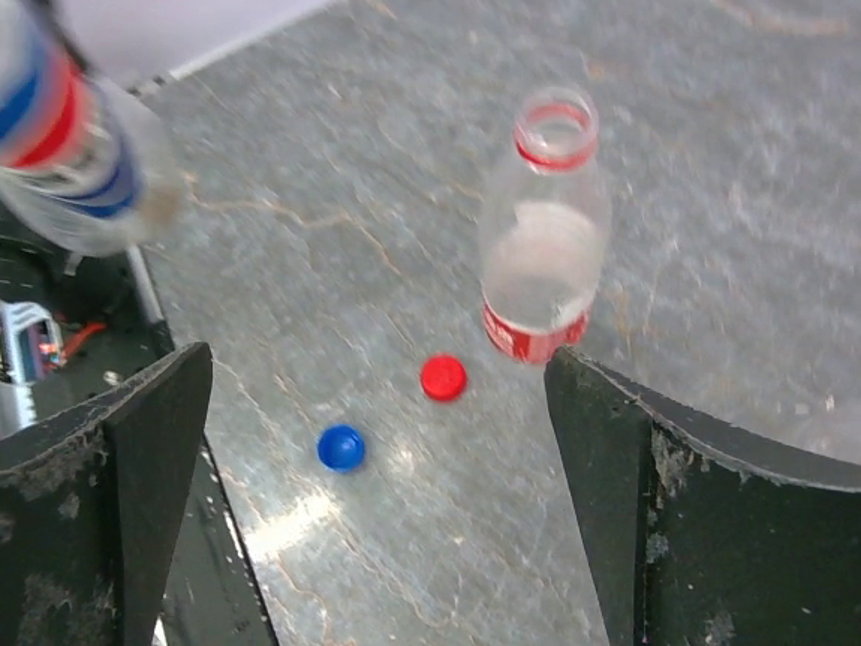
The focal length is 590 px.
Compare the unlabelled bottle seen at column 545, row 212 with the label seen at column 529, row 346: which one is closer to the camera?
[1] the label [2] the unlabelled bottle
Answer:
[2] the unlabelled bottle
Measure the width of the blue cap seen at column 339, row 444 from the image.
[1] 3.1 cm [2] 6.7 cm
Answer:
[1] 3.1 cm
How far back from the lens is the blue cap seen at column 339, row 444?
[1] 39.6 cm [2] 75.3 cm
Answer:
[1] 39.6 cm
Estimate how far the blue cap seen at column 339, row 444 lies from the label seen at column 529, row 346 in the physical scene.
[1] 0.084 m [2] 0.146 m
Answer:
[2] 0.146 m
